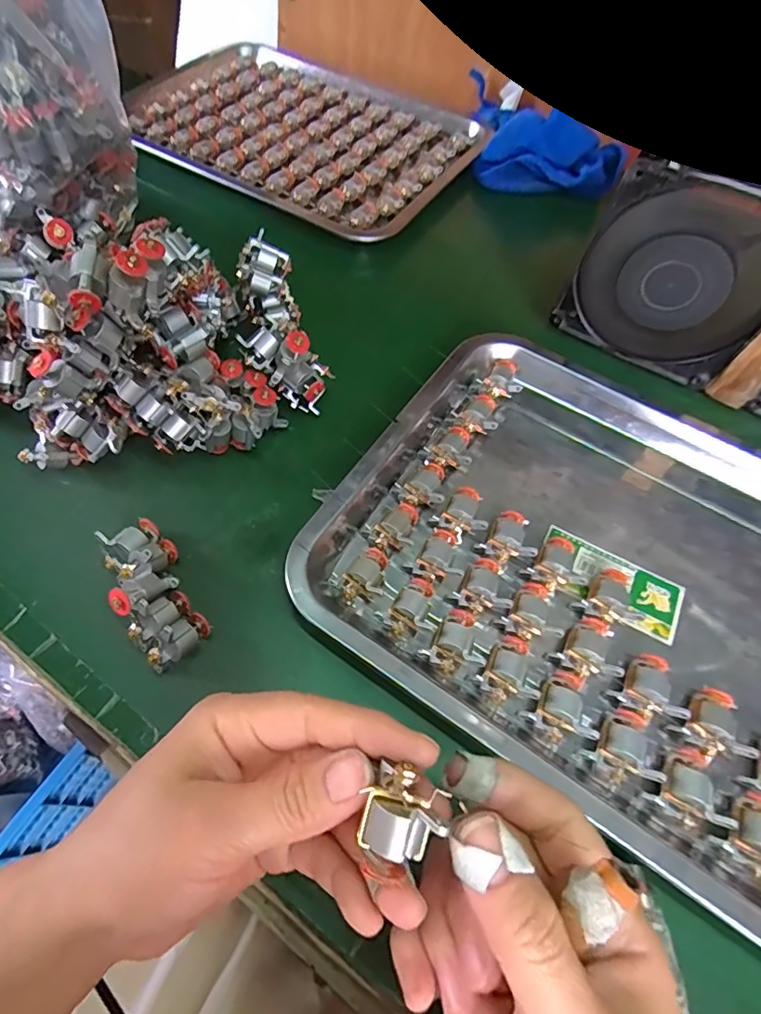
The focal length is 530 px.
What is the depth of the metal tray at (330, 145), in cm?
54.1
